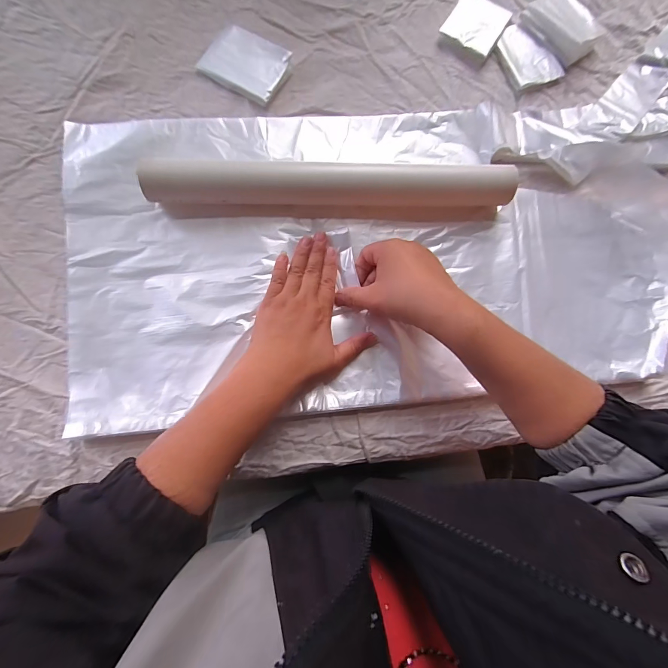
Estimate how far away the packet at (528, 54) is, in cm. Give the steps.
Edge pixels: (512, 24), (542, 85)
Real size ≈ 8.2 cm
Size in the image = √((542 - 512)² + (85 - 24)²) = 68 px
Focal length ≈ 340 px
Distance from the camera = focal length × real size / size in the image = 340 × 8.2 / 68 = 41.0 cm
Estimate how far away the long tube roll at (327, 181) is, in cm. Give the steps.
Edge pixels: (137, 181), (516, 188)
Real size ≈ 38.2 cm
Size in the image = √((516 - 137)² + (188 - 181)²) = 379 px
Distance from the camera = focal length × real size / size in the image = 340 × 38.2 / 379 = 34.3 cm
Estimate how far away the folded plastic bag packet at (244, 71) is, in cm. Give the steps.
Edge pixels: (210, 44), (283, 82)
Real size ≈ 9.2 cm
Size in the image = √((283 - 210)² + (82 - 44)²) = 82 px
Distance from the camera = focal length × real size / size in the image = 340 × 9.2 / 82 = 38.1 cm
